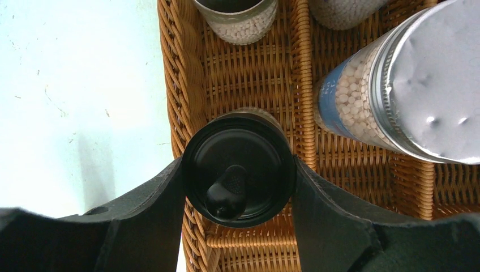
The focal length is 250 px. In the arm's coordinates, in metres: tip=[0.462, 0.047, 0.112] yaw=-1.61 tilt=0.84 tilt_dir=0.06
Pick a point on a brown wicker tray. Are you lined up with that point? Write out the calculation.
Brown wicker tray: at (224, 76)
Where the gripper would land if lowered straight down: (239, 163)
Gap right in the image: about -0.025 m
Gap up in the image: about 0.069 m
Image right, in the arm's axes = (cos(yaw), sin(yaw)) = (cos(-1.61), sin(-1.61)) = (-0.039, -0.999)
Image up, in the arm's axes = (-sin(yaw), cos(yaw)) = (0.999, -0.039)
Move = gap right * image right + gap up * image up = -0.025 * (-0.039, -0.999) + 0.069 * (0.999, -0.039) = (0.070, 0.022) m
Target = tip + move = (0.462, 0.047) + (0.070, 0.022) = (0.532, 0.069) m
Distance to move = sqrt(0.070^2 + 0.022^2) = 0.073 m
Lined up (within 0.02 m)? 0.073 >= 0.02, so no
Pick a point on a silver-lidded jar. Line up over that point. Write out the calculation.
Silver-lidded jar: at (399, 96)
Where the gripper would land if lowered straight down: (239, 163)
Gap right in the image: about 0.062 m
Gap up in the image: about 0.034 m
Image right, in the arm's axes = (cos(yaw), sin(yaw)) = (cos(-1.61), sin(-1.61)) = (-0.039, -0.999)
Image up, in the arm's axes = (-sin(yaw), cos(yaw)) = (0.999, -0.039)
Move = gap right * image right + gap up * image up = 0.062 * (-0.039, -0.999) + 0.034 * (0.999, -0.039) = (0.032, -0.063) m
Target = tip + move = (0.462, 0.047) + (0.032, -0.063) = (0.494, -0.016) m
Distance to move = sqrt(0.032^2 + (-0.063)^2) = 0.071 m
Lined up already (within 0.02 m)? 0.071 >= 0.02, so no
